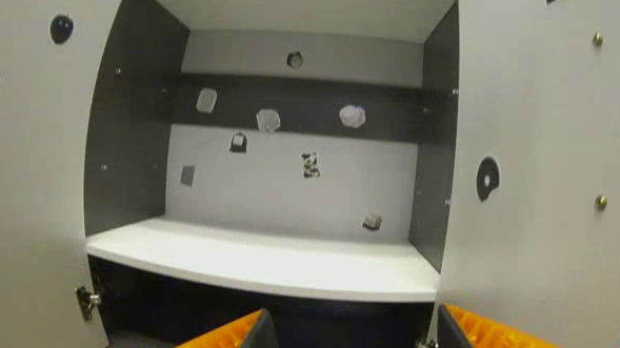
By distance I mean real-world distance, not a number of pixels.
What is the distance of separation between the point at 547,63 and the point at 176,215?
67.4cm

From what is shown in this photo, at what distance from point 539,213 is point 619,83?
0.11 metres

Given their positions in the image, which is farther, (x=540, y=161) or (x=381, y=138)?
(x=381, y=138)

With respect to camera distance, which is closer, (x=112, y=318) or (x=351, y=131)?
(x=112, y=318)

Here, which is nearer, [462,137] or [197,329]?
[462,137]

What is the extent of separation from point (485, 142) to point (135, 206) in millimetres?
558

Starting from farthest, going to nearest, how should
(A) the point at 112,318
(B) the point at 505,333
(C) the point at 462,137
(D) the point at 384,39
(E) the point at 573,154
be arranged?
(D) the point at 384,39, (A) the point at 112,318, (C) the point at 462,137, (E) the point at 573,154, (B) the point at 505,333

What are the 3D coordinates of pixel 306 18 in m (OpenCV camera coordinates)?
(-0.013, -0.315, 0.547)

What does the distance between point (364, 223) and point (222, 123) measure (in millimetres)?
350

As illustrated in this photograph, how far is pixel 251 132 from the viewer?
63.5 cm

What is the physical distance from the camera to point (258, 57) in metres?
0.62

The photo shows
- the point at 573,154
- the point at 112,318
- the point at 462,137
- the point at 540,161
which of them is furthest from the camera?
the point at 112,318

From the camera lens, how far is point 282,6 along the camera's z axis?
0.51 meters

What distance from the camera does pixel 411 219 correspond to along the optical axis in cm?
61.9

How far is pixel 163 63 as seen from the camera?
1.855 ft

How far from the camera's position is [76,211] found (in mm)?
382

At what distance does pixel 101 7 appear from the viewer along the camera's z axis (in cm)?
34.3

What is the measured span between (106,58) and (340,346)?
0.63 metres

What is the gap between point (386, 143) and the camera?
617mm

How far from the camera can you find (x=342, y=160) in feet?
2.05

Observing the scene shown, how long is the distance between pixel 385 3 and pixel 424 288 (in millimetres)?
473

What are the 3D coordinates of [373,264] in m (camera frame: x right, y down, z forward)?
(0.091, 0.154, 0.480)

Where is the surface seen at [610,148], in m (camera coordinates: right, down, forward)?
(0.155, -0.012, 0.124)
